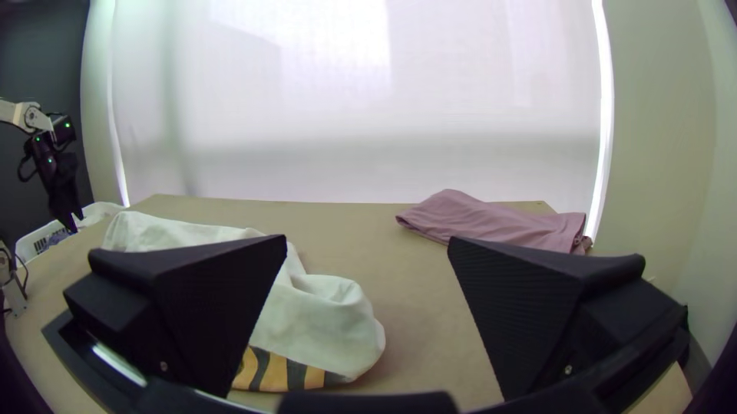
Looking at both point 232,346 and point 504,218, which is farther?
point 504,218

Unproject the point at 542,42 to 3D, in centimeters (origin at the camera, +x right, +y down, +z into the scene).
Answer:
(42.2, -32.5, 47.8)

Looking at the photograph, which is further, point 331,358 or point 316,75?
point 316,75

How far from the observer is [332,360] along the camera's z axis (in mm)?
165

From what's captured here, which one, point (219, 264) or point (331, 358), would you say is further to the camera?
point (331, 358)

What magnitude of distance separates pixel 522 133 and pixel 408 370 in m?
0.561

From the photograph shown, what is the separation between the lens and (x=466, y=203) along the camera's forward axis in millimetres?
435

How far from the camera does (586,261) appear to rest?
0.046 metres

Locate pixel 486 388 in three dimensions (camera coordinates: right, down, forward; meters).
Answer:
(0.095, 0.173, 0.145)

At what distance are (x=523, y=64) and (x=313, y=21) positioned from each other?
51.9 cm

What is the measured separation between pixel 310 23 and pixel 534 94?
57.4cm

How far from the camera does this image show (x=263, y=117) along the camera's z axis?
64.8 centimetres

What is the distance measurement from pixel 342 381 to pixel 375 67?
1.910 ft

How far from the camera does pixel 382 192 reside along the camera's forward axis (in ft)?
2.090

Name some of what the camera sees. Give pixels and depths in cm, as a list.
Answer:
- shirt (315,321): 17.3 cm

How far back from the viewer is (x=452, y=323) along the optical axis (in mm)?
229

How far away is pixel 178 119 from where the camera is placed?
0.705 meters

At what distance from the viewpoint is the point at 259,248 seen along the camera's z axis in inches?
3.24
